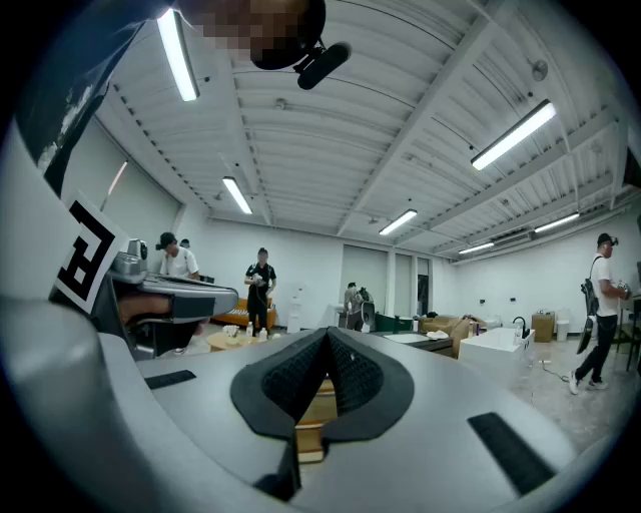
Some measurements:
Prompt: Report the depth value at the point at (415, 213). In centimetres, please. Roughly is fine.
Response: 227 centimetres

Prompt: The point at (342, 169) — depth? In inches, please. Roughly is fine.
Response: 80 inches

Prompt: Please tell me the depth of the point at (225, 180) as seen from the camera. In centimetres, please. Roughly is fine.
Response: 185 centimetres

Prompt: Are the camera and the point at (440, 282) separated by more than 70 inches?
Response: Yep

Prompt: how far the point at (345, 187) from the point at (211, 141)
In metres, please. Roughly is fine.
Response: 2.16 metres

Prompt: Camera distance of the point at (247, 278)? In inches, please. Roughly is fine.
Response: 95 inches

